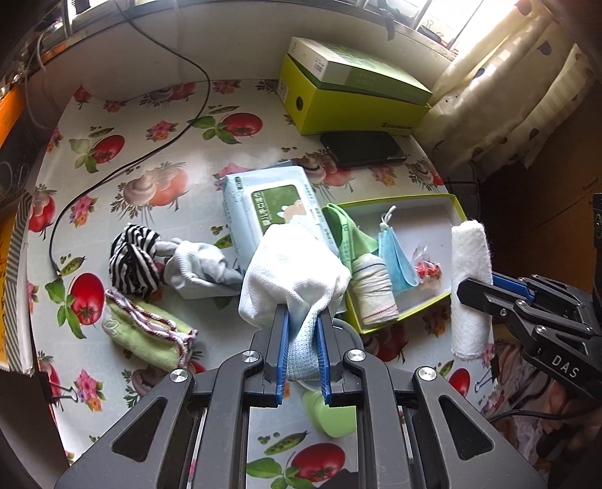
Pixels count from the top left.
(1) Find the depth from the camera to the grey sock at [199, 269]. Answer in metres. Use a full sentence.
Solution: Along the camera's viewing axis, the grey sock at [199, 269] is 0.205 metres out.
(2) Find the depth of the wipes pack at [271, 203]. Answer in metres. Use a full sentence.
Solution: Along the camera's viewing axis, the wipes pack at [271, 203] is 0.222 metres out.
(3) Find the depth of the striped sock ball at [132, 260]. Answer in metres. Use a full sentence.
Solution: Along the camera's viewing axis, the striped sock ball at [132, 260] is 0.183 metres out.
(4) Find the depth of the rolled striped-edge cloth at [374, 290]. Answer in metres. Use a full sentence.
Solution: Along the camera's viewing axis, the rolled striped-edge cloth at [374, 290] is 0.240 metres out.
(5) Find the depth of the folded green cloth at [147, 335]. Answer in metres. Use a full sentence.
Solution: Along the camera's viewing axis, the folded green cloth at [147, 335] is 0.182 metres out.
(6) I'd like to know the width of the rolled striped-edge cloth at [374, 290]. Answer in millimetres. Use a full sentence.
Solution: From the image, the width of the rolled striped-edge cloth at [374, 290] is estimated at 49 millimetres.
